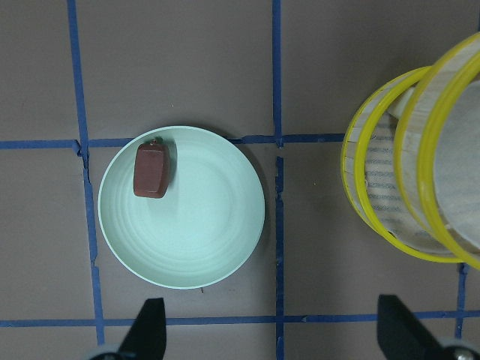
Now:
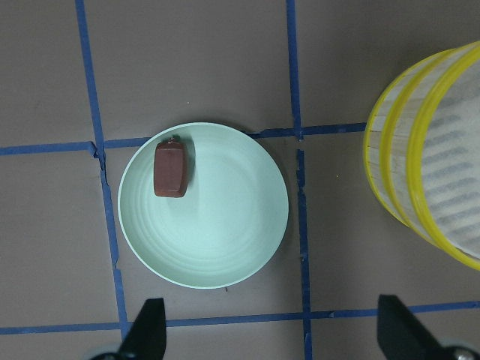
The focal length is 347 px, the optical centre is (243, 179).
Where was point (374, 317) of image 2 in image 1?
[347, 323]
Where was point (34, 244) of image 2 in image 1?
[14, 238]
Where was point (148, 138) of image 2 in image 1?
[130, 139]
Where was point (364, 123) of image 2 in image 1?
[342, 133]
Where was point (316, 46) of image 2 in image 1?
[298, 57]
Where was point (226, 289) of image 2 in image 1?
[201, 289]
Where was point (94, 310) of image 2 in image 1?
[71, 306]
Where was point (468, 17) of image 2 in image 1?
[444, 37]
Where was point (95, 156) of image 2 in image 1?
[79, 154]
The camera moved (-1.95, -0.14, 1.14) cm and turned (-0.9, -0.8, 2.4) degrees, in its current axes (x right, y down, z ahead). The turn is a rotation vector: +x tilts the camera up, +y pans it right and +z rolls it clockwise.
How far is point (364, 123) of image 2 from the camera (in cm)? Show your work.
Match in image 1: (342, 133)
Lens distortion: small
With the camera's turn undone = (342, 133) rotated by (0.9, 0.8, -2.4) degrees = (345, 123)
Parallax in x = 345 - 364 = -19 px
Pixels from centre = 345 - 243 = 102 px
Depth = (focal length × move right - pixels from centre × move ahead) / parallax = (347 × (-1.95) - 102 × 1.14) / (-19) = (-676.65 - 116.28) / (-19) = -792.93 / (-19) = 41.7 cm
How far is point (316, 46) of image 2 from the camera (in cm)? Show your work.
Match in image 1: (298, 57)
Lens distortion: small
With the camera's turn undone = (298, 57) rotated by (0.9, 0.8, -2.4) degrees = (298, 48)
Parallax in x = 298 - 316 = -18 px
Pixels from centre = 298 - 243 = 55 px
Depth = (focal length × move right - pixels from centre × move ahead) / parallax = (347 × (-1.95) - 55 × 1.14) / (-18) = (-676.65 - 62.7) / (-18) = -739.35 / (-18) = 41.1 cm
